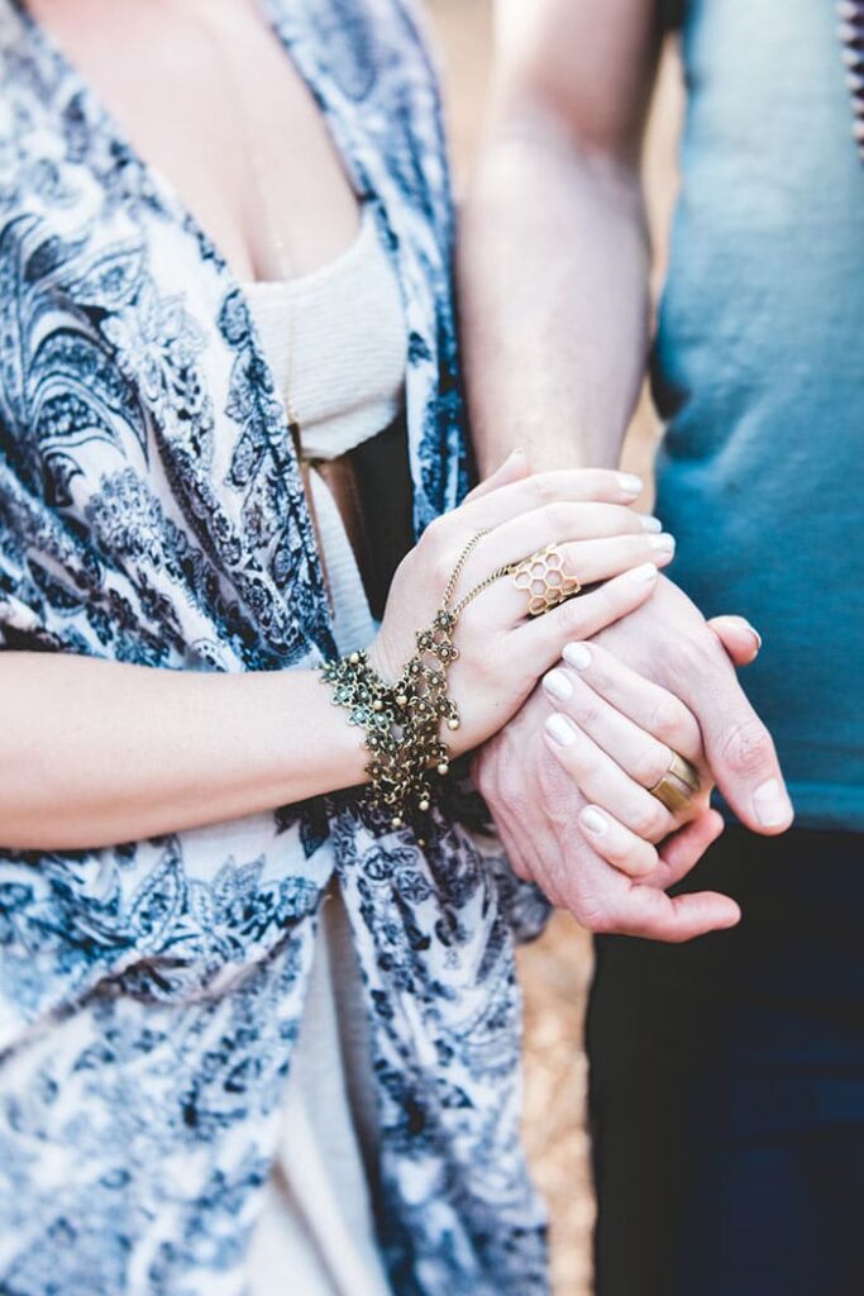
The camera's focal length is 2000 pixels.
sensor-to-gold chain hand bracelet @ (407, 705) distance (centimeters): 98.1
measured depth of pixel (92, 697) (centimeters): 96.5
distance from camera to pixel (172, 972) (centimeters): 101.8
